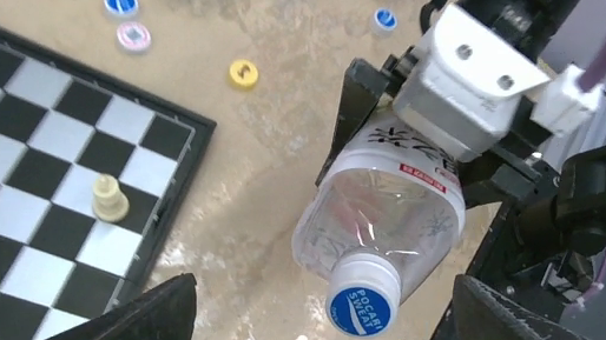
Operator: Would at least one of these be false in the camera view: 'the white pawn is left of the gripper', 'the gripper is right of the white pawn'?
Robot: No.
Operator: In top-left-origin pixel coordinates, is the y of the white pawn minus the y of the white bottle cap at pixel column 362, row 301 negative or positive?
Robot: Negative.
Operator: With a depth crop keeping only points farther than some threshold, which of the white bottle cap at pixel column 362, row 301 or the white pawn could be kept while the other is removed?
Robot: The white pawn.
Operator: If the lens is focused on the white bottle cap at pixel column 362, row 301, should I tell the photographer to turn the focus farther or nearer to sharpen the white pawn?
Robot: Farther.
Operator: Should a person facing the camera turn right to look at the white pawn?
Robot: Yes.
